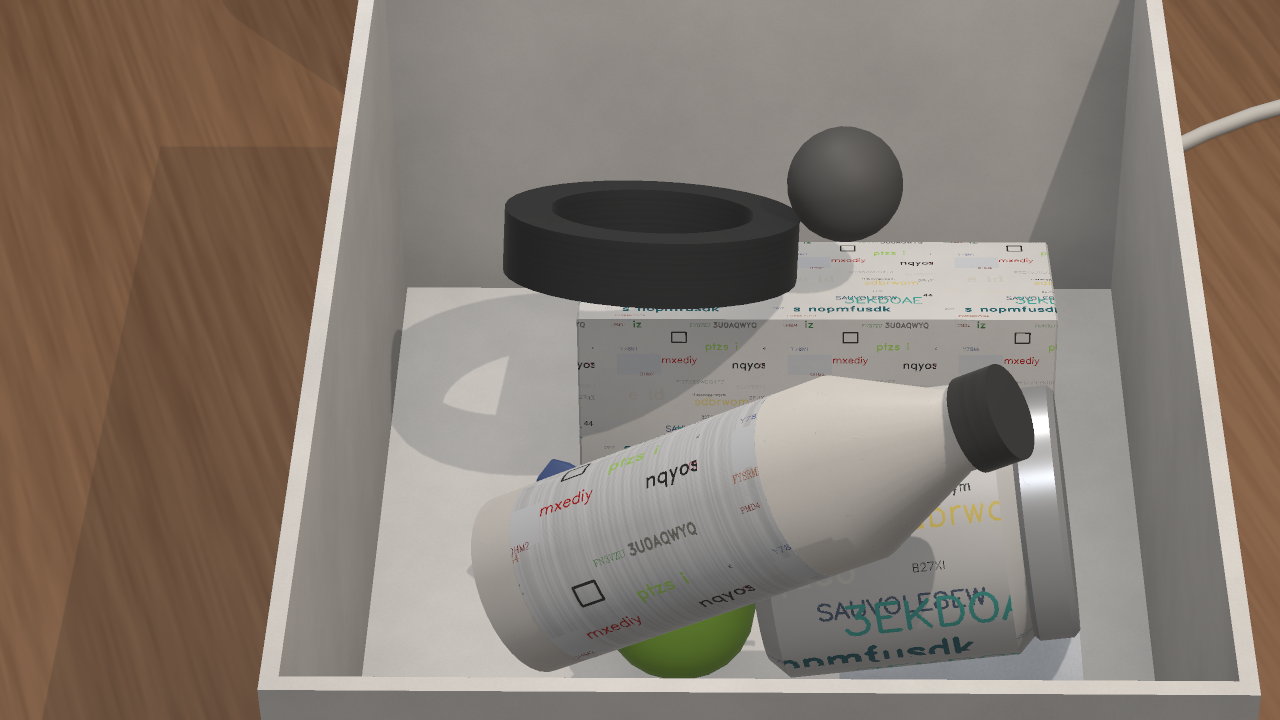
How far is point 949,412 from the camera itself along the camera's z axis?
1.087 meters

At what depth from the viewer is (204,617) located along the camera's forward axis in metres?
1.370

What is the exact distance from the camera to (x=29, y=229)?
61.03 inches

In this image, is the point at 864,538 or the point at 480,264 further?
the point at 480,264

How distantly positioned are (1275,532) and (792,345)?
0.198 metres

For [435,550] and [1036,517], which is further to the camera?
[435,550]

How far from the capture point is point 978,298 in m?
1.382

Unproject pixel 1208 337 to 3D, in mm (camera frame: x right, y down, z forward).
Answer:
(189, -7, 1219)

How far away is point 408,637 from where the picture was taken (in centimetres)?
135.6

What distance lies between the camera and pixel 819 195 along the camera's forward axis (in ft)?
4.400

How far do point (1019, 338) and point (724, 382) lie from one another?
112 millimetres

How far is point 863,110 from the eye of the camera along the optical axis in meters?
1.446

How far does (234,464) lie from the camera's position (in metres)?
1.435

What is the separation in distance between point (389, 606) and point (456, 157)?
20.0 cm

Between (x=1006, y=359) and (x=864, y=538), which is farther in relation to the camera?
(x=1006, y=359)

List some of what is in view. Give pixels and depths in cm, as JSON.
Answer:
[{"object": "ball", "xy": [845, 184], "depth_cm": 133.8}]

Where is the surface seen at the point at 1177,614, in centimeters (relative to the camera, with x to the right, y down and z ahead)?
(18.5, 8.7, 126.1)

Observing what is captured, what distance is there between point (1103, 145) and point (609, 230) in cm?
23.4
